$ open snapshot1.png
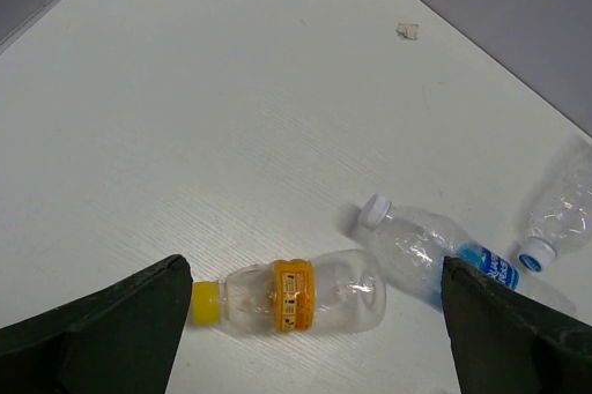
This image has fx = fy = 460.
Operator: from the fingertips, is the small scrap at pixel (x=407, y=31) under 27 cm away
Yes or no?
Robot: No
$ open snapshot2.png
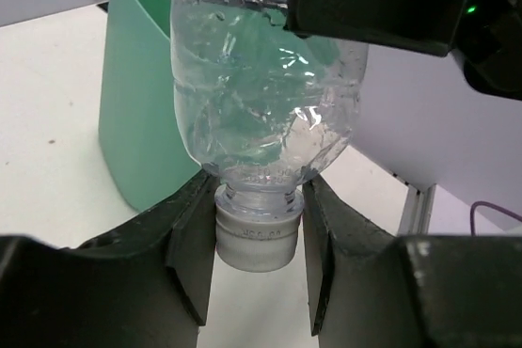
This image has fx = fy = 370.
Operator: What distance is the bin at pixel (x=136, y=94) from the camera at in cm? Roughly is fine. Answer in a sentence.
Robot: The range from the camera to the bin at pixel (x=136, y=94) is 34 cm.
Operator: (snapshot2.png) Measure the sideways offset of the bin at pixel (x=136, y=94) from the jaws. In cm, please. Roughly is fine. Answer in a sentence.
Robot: The sideways correction needed to align the end effector with the bin at pixel (x=136, y=94) is 12 cm to the left.
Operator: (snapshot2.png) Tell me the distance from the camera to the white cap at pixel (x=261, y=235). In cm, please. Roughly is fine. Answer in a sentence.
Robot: Along the camera's viewing axis, the white cap at pixel (x=261, y=235) is 12 cm out.
